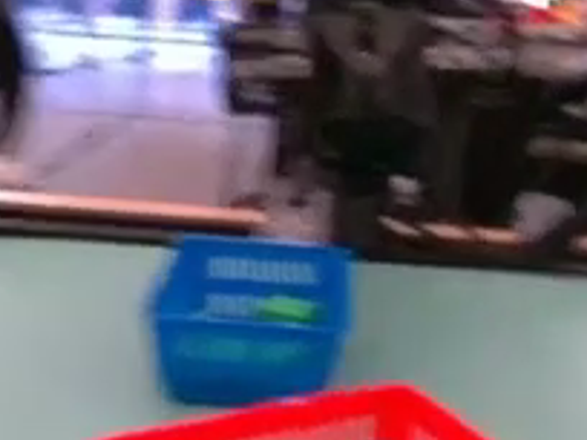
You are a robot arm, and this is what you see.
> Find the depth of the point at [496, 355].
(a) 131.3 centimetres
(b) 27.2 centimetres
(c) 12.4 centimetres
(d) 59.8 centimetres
d
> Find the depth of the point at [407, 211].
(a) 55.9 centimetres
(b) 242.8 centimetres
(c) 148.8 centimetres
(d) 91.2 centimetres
d
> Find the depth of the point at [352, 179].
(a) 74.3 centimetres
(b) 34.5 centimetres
a
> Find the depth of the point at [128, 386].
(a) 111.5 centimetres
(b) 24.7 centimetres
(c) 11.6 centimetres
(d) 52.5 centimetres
d
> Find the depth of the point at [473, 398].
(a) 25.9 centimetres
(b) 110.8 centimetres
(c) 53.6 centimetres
c
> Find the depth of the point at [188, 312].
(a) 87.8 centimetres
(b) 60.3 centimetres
b
